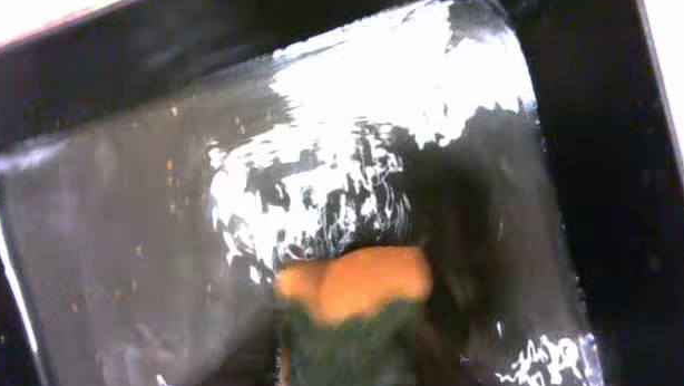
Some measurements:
- Can you tell how far the orange-and-green sponge near x=350, y=298 is from the camera?
- 86mm
- Can you tell how far the surface at x=217, y=206 is from the camera?
- 113mm
- Can you tell how far the surface at x=305, y=350 is from the camera?
- 87mm
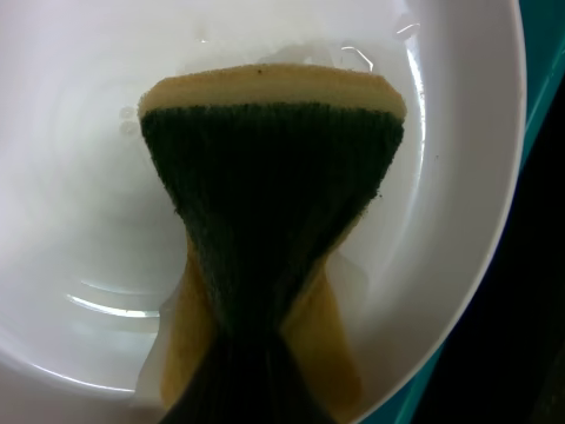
- Can you tell how far the surface at x=106, y=254 is from the camera?
- 106mm
- Can you tell how far the surface at x=347, y=65 is from the camera?
- 102mm
- Can you tell how far the surface at x=232, y=285 is from the camera?
- 77mm
